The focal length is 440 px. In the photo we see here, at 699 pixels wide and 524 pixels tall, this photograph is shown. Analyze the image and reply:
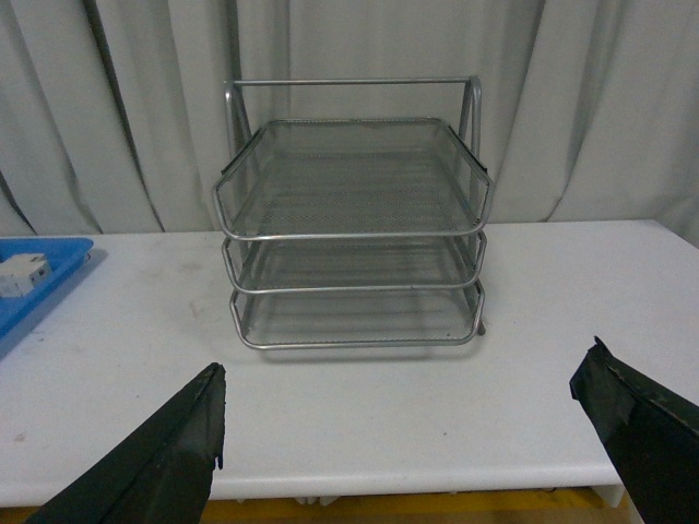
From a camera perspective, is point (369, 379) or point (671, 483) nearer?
point (671, 483)

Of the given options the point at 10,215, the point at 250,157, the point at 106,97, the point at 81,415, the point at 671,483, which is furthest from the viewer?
the point at 10,215

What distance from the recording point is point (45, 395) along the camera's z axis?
44.1 centimetres

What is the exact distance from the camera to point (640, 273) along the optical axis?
0.616 m

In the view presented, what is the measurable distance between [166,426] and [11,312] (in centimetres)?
58.8

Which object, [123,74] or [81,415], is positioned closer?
[81,415]

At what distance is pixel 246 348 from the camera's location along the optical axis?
501mm

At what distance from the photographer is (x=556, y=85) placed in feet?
2.043

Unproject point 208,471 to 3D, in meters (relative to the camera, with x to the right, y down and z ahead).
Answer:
(-0.029, 0.042, 0.089)

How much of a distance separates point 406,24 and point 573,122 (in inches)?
11.50

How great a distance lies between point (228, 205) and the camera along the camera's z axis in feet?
1.473

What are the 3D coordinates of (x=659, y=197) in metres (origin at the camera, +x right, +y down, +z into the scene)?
(0.517, -0.117, 0.721)

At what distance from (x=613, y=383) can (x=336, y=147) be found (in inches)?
24.73

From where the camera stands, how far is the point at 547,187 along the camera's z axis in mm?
712

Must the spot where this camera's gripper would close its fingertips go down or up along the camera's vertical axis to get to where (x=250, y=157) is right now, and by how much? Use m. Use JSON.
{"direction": "up", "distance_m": 0.155}

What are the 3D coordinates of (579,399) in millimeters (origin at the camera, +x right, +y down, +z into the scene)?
(55, 32, 103)

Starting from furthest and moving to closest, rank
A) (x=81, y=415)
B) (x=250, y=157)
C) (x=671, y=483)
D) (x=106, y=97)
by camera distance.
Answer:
(x=106, y=97) > (x=250, y=157) > (x=81, y=415) > (x=671, y=483)

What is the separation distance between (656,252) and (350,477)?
0.594m

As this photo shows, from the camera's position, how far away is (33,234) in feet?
2.403

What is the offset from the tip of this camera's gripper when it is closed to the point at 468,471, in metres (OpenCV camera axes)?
(0.091, 0.149, 0.262)

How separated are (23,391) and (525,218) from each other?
0.740m

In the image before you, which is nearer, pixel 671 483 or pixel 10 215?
pixel 671 483

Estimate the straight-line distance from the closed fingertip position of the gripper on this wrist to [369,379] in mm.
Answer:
369

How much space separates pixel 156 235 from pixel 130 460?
74.3 centimetres

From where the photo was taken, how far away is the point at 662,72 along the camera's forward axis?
60.3 centimetres

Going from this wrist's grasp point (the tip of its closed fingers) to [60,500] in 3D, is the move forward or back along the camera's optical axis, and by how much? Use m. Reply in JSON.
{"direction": "back", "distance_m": 0.038}

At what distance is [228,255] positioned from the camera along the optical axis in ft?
1.396
